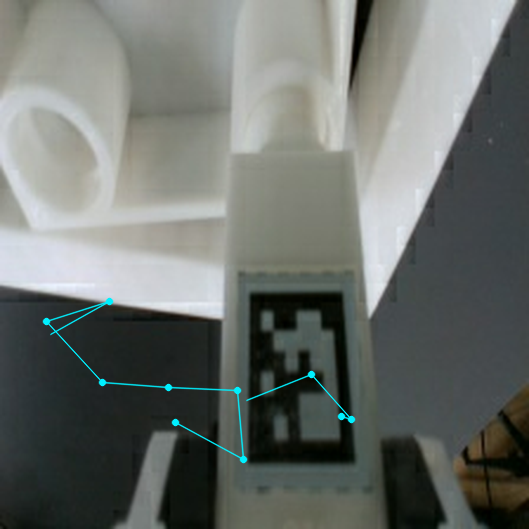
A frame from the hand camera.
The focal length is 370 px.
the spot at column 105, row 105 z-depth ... 0.116 m.
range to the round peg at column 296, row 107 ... 0.104 m.
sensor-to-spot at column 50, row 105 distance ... 0.107 m.
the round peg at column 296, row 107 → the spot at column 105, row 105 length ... 0.059 m.
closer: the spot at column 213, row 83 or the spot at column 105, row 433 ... The spot at column 213, row 83.
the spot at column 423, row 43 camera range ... 0.097 m.
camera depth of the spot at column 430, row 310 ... 0.207 m.
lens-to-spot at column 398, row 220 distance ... 0.128 m.
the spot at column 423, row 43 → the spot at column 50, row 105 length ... 0.103 m.
